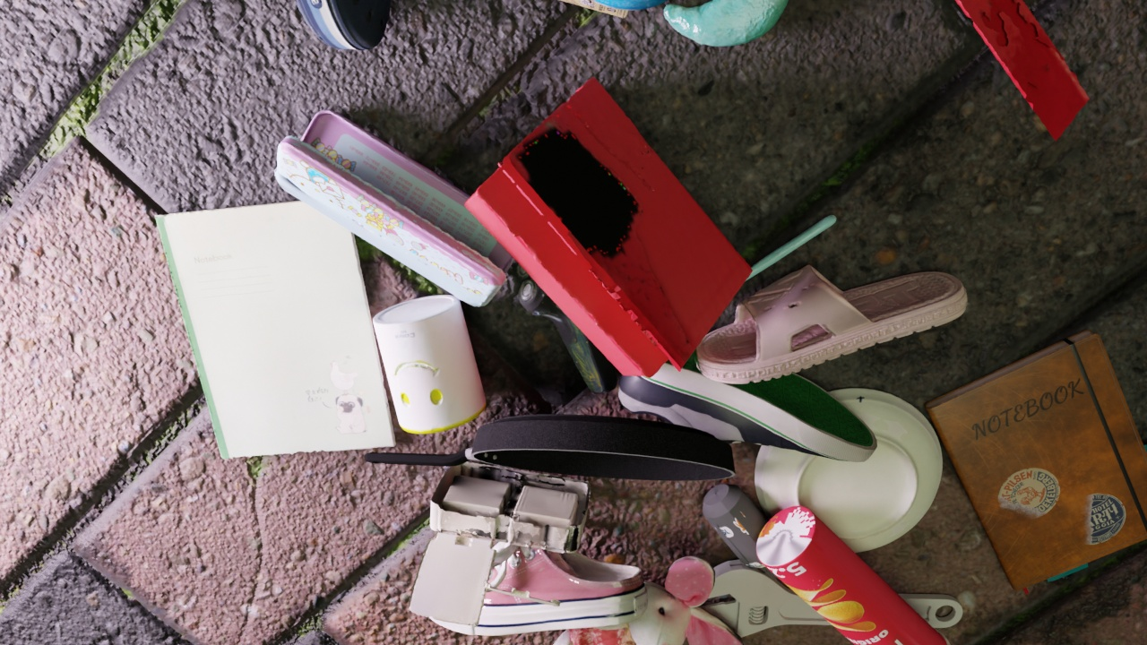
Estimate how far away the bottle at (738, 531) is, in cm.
81.8
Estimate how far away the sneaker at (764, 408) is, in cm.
75.7
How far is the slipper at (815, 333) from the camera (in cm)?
71.4
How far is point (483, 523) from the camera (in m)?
0.713
